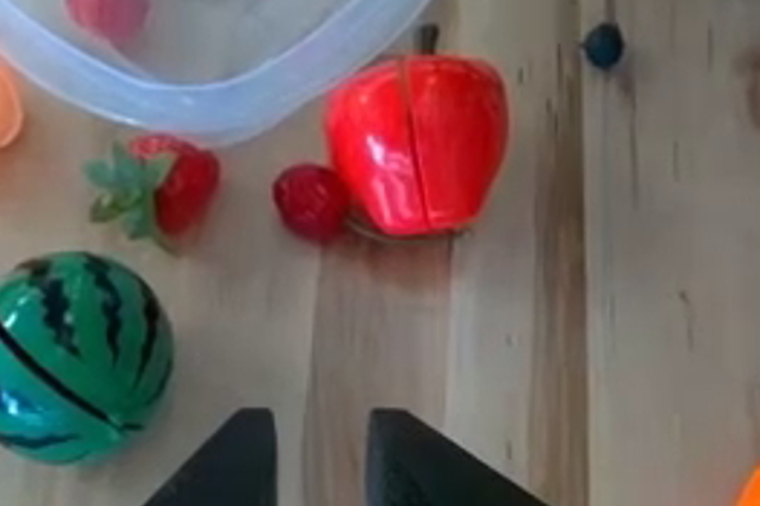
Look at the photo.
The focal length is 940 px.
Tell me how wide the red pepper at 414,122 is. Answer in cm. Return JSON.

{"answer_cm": 5.3}

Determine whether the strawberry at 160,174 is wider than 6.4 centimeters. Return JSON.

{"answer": false}

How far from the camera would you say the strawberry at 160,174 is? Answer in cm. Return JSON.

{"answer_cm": 30.4}

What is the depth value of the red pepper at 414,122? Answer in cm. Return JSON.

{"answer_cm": 28.1}

